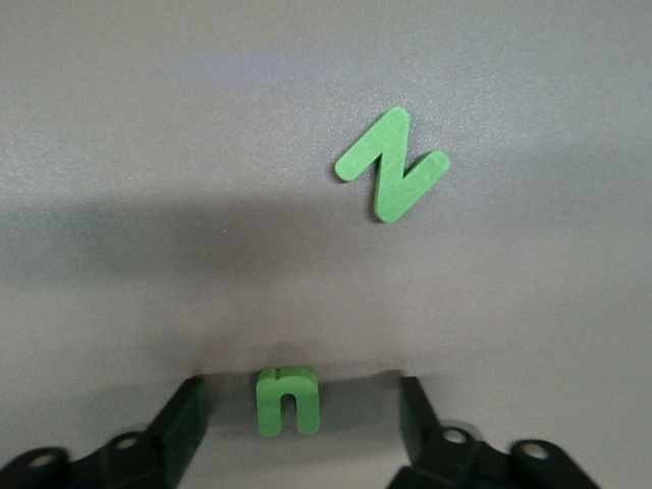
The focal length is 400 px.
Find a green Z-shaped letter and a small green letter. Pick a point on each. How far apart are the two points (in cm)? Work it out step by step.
Green Z-shaped letter: at (399, 191), depth ≈ 13.5 cm
Small green letter: at (295, 381), depth ≈ 14.4 cm
Difference across the image ≈ 7.7 cm
Depth difference = 14.4 − 13.5 = 0.9 cm
Total distance = √(difference across the image² + depth difference²) = √(7.7² + 0.9²) = 7.8 cm
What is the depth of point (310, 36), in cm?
13.2
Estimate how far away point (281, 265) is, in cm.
14.4
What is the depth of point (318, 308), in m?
0.15
